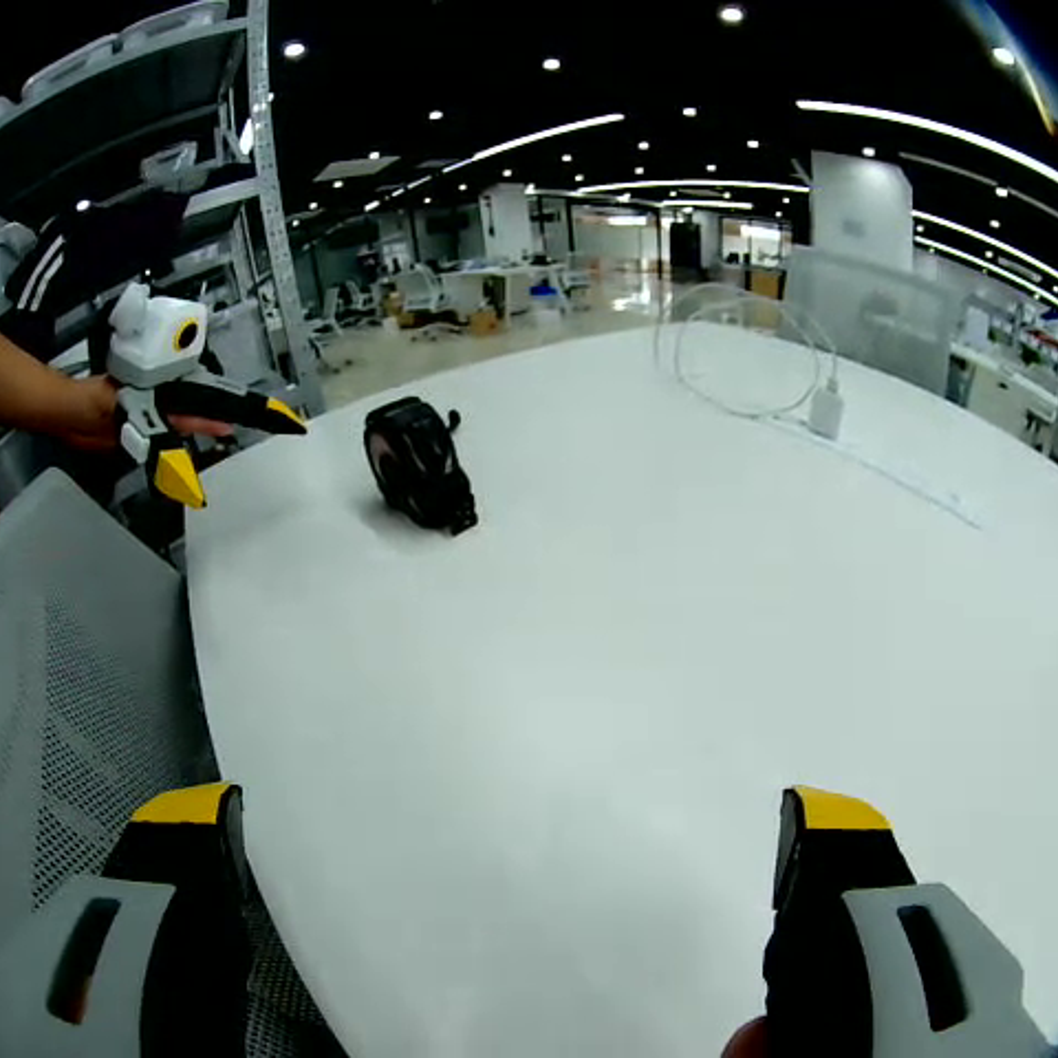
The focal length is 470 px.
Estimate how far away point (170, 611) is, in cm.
29.5
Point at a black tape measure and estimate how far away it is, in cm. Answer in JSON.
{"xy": [411, 452], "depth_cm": 30.7}
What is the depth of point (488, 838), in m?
0.160
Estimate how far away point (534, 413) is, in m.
0.486
